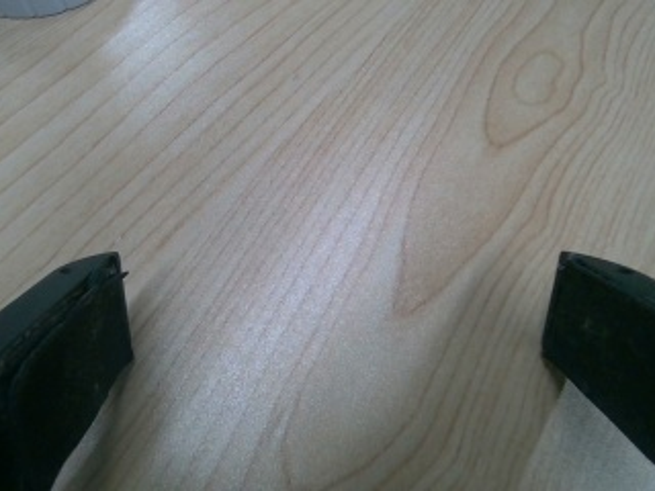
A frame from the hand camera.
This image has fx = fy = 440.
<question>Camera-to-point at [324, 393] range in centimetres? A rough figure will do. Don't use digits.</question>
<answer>nine centimetres</answer>
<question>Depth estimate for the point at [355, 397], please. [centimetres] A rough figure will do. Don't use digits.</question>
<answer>nine centimetres</answer>
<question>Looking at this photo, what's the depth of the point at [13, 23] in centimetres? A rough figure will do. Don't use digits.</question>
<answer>thirteen centimetres</answer>
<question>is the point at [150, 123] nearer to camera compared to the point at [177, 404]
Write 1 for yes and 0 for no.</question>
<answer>0</answer>
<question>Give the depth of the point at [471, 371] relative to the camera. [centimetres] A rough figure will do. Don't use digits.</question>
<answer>ten centimetres</answer>
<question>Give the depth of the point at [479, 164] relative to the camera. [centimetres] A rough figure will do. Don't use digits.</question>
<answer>twelve centimetres</answer>
